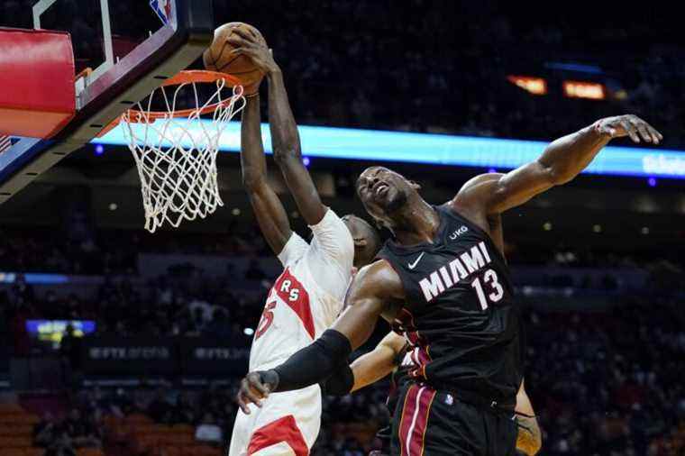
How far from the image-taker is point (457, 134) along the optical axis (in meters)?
20.4

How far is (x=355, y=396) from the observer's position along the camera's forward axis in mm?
15836

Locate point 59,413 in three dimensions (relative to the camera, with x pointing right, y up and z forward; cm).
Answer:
(-347, -227, 1397)

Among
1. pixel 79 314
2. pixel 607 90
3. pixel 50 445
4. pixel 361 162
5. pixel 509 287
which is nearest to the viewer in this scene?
pixel 509 287

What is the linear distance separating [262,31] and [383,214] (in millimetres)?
16762

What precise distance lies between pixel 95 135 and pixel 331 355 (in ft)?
5.12

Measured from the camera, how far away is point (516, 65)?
2388 centimetres

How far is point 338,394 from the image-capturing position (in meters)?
4.66

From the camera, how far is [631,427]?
17188 mm

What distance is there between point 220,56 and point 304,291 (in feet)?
3.91

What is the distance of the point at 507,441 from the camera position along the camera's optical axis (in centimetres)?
421

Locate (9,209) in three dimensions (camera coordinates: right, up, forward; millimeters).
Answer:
(-6598, 366, 22547)

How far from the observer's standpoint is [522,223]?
2659 cm

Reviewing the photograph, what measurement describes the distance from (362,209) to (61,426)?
1153 centimetres

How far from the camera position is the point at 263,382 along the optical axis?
3.55 metres

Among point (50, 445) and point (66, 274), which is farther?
point (66, 274)

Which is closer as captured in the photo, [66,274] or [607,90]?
[66,274]

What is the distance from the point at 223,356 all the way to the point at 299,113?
5006 mm

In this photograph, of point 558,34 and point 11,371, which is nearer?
point 11,371

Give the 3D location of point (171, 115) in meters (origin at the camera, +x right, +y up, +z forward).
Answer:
(-0.81, 0.53, 5.38)

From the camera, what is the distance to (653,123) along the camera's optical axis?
75.2 feet

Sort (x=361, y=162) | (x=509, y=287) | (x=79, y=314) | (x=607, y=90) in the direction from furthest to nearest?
(x=607, y=90)
(x=361, y=162)
(x=79, y=314)
(x=509, y=287)

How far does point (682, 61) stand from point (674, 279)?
5.47 meters
